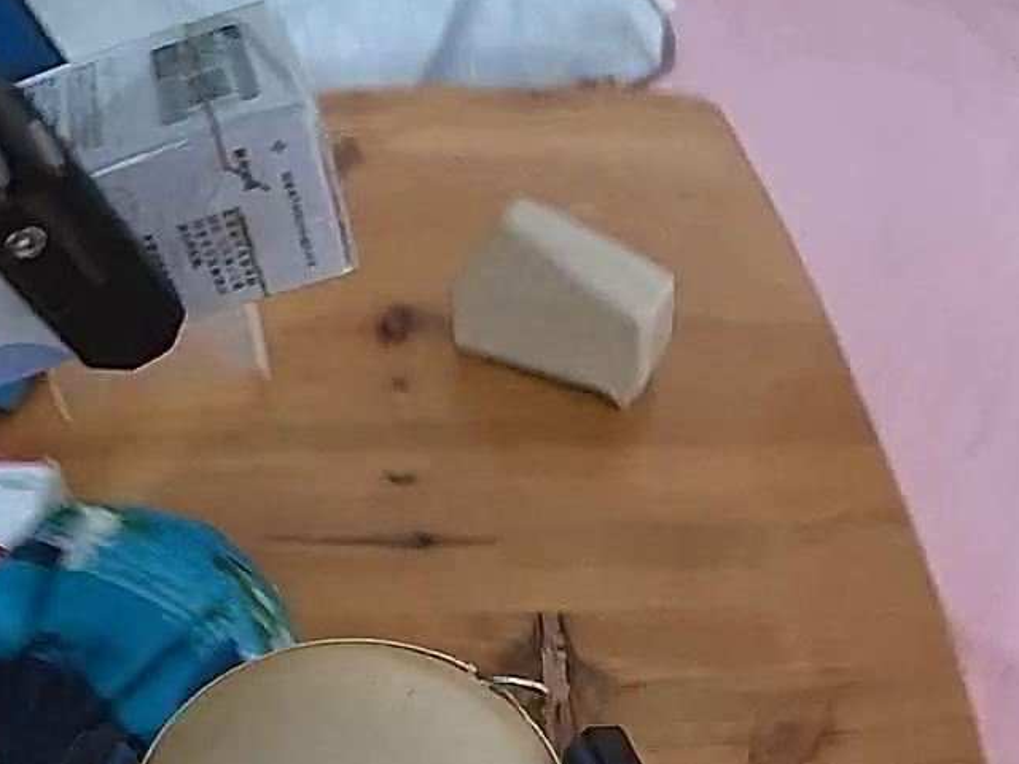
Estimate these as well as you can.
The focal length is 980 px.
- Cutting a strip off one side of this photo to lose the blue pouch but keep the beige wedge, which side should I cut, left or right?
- Left
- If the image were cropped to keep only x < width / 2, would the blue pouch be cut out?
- No
